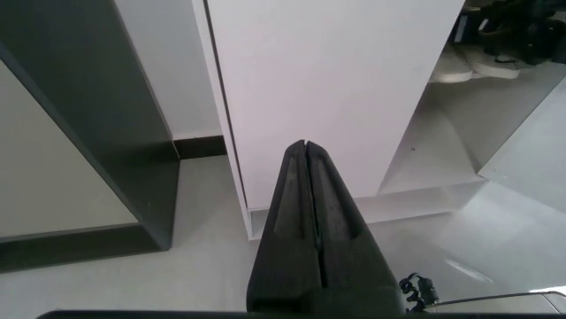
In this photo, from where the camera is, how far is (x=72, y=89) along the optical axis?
0.309 meters

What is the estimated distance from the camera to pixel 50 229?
433 mm

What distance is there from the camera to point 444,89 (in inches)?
23.52

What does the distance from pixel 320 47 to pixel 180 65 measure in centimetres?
34.1

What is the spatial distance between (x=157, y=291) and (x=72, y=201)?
22.1cm

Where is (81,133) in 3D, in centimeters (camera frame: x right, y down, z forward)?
(-22.2, -3.4, 31.7)

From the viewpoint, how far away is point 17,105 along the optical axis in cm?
26.6

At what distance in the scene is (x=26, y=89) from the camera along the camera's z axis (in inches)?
10.10

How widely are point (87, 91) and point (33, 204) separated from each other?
0.581ft

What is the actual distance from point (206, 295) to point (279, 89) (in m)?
0.394

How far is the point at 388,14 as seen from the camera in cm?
24.9

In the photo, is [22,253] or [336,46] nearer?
[336,46]

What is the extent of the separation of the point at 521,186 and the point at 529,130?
11.4 cm

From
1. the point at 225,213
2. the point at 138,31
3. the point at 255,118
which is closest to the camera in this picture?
the point at 255,118

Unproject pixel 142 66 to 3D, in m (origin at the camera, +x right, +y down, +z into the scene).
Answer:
(-0.247, -0.173, 0.508)

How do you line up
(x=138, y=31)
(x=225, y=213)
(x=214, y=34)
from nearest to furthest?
(x=214, y=34), (x=138, y=31), (x=225, y=213)

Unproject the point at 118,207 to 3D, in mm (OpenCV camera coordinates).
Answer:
(-237, 64, 418)

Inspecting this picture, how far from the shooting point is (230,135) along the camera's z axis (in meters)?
0.341

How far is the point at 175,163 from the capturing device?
0.651 metres

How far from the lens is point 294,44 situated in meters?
0.259

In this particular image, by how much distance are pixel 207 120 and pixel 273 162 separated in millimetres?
297

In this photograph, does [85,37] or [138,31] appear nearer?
[85,37]

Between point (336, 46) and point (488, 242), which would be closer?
point (336, 46)
